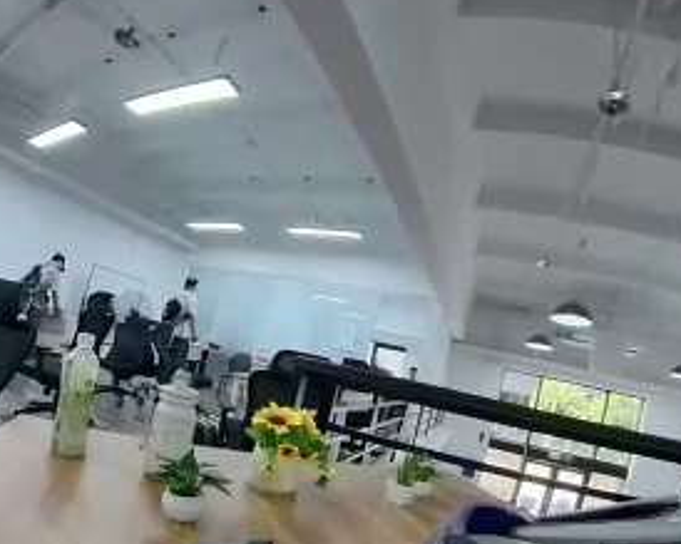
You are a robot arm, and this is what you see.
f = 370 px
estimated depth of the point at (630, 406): 4.9 m
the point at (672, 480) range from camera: 4.3 m
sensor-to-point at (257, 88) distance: 3.9 m
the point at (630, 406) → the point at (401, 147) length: 6.0 m
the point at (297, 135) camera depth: 4.5 m
